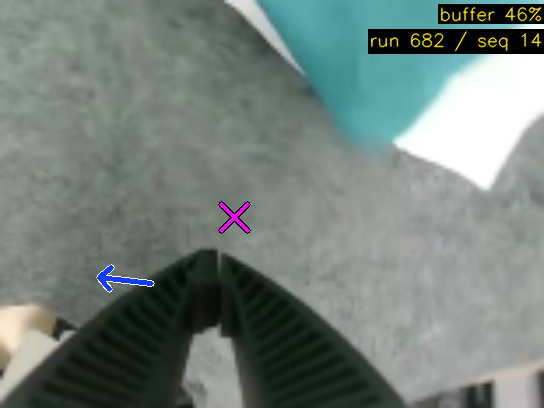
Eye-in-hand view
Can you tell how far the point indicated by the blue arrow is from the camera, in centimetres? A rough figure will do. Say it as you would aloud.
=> twenty-four centimetres
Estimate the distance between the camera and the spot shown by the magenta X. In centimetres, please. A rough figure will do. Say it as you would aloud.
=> twenty-four centimetres
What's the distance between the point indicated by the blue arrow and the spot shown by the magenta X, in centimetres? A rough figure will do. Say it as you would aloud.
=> seven centimetres
